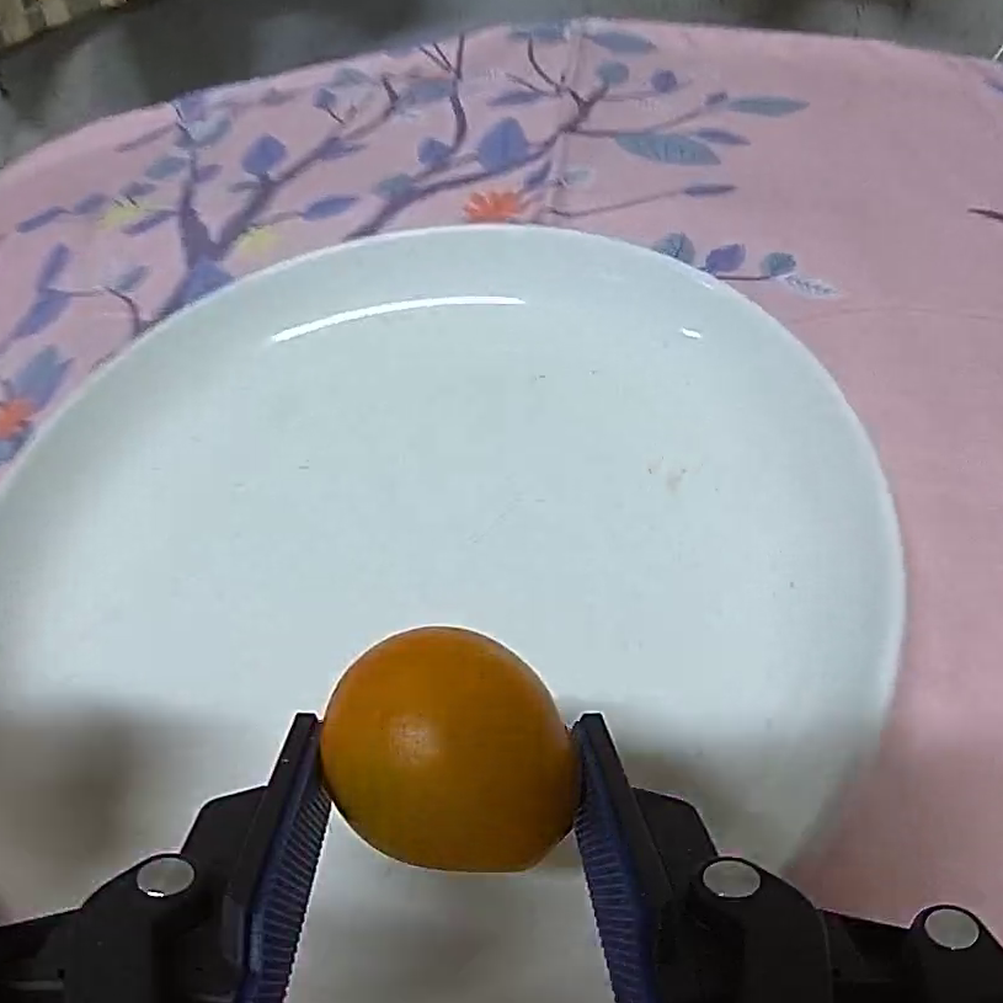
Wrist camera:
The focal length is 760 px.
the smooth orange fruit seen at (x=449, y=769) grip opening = 4 centimeters.
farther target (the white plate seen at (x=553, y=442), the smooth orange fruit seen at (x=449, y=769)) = The white plate.
